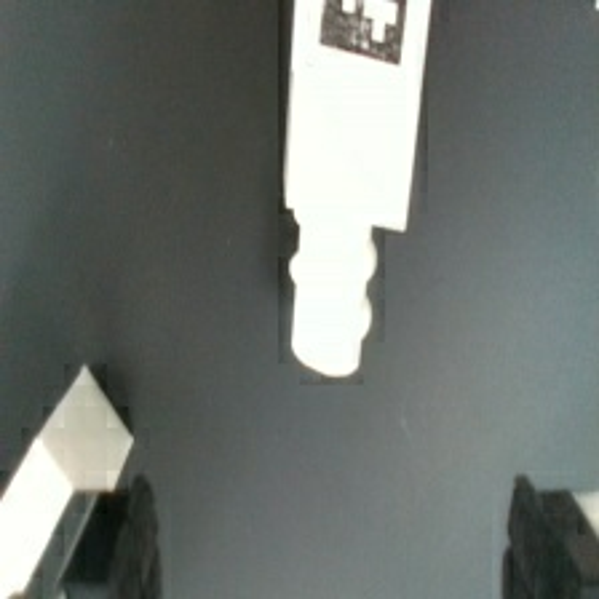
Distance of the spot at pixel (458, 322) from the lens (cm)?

14.3 centimetres

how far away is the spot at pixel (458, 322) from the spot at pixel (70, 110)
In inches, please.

5.0 inches

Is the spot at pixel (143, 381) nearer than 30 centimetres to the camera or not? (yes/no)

yes

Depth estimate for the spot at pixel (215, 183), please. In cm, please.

13.1 centimetres

